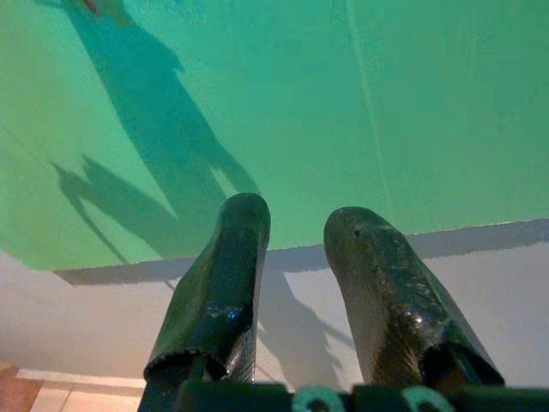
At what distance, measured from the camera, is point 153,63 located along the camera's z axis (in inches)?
6.67

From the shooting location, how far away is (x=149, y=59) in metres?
0.17

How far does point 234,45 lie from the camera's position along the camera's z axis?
0.513ft

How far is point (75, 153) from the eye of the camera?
22.2cm

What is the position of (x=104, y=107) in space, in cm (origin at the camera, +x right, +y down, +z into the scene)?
(-9.5, -5.2, 19.2)

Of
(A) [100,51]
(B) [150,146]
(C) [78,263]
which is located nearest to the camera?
(A) [100,51]

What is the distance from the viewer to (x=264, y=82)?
0.544 ft

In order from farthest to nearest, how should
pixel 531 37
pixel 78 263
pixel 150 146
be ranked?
pixel 78 263 → pixel 150 146 → pixel 531 37

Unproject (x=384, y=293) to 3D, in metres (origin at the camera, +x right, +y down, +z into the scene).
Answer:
(0.020, 0.017, 0.063)

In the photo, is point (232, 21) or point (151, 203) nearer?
point (232, 21)

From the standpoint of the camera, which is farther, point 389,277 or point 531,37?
point 531,37

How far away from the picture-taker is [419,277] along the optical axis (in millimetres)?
64

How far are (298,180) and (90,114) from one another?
4.91 inches

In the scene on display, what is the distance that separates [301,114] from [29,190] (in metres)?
0.21

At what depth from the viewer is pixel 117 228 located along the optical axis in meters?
0.27

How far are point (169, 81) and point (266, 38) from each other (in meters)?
0.06

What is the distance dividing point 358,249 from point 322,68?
107 millimetres

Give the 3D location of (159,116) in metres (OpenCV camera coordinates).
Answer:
(-0.063, -0.047, 0.190)

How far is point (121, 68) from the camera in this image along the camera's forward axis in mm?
174

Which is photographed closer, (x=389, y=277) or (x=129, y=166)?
(x=389, y=277)

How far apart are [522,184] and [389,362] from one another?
0.16m

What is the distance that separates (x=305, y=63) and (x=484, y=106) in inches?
3.24

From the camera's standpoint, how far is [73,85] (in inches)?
7.30
